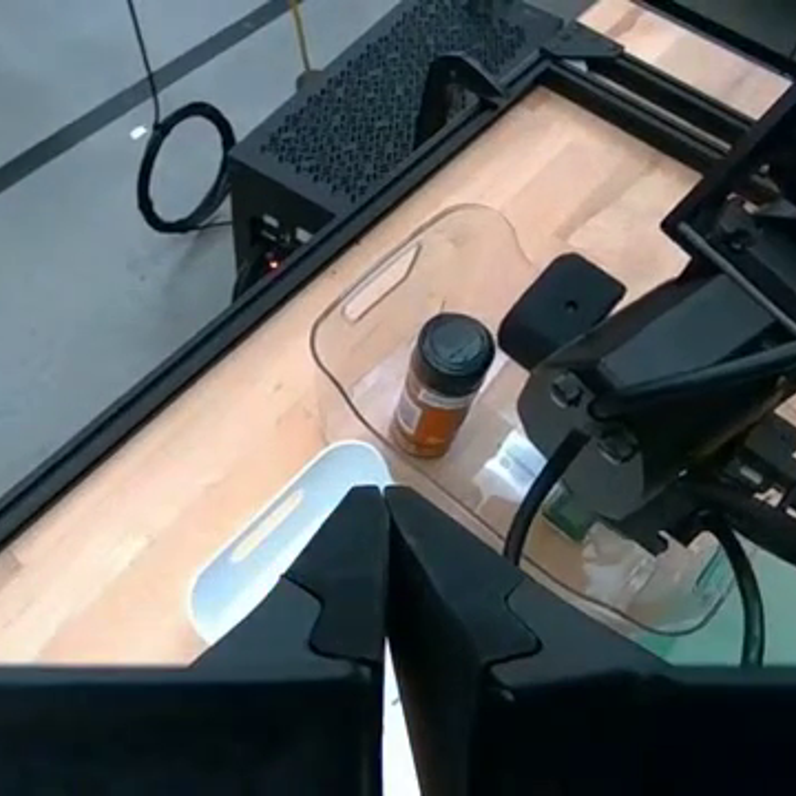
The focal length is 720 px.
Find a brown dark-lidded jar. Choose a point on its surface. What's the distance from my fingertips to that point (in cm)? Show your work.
Where the fingertips would meet: pixel (375, 530), depth ≈ 11.0 cm
Brown dark-lidded jar: pixel (452, 354), depth ≈ 40.6 cm
Forward = object depth − fingertip depth = 40.6 − 11.0 = 29.6 cm
Right of the fingertips ≈ 7.1 cm
Down from the fingertips ≈ -4.8 cm
Straight-line distance = √(forward² + right² + down²) = √(29.6² + 7.1² + (-4.8)²) = 30.8 cm
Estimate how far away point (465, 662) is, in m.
0.063
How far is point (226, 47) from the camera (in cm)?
201.8
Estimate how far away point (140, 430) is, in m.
0.492
